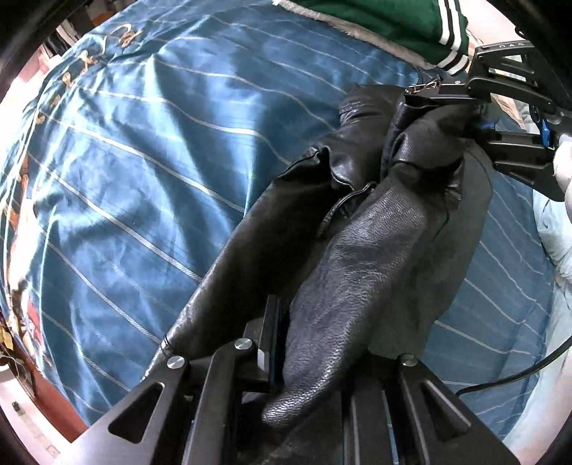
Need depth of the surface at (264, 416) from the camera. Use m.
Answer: 0.060
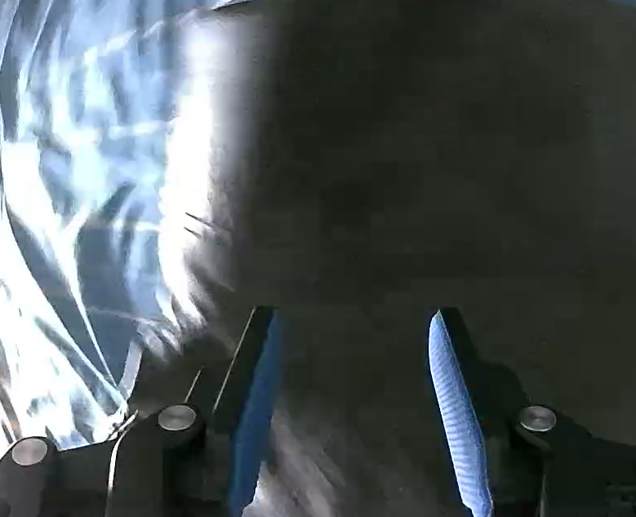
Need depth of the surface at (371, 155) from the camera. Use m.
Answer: 0.164
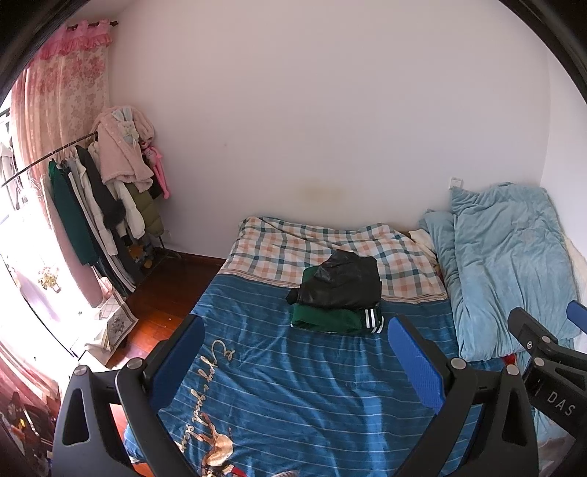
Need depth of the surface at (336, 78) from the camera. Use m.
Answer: 0.931
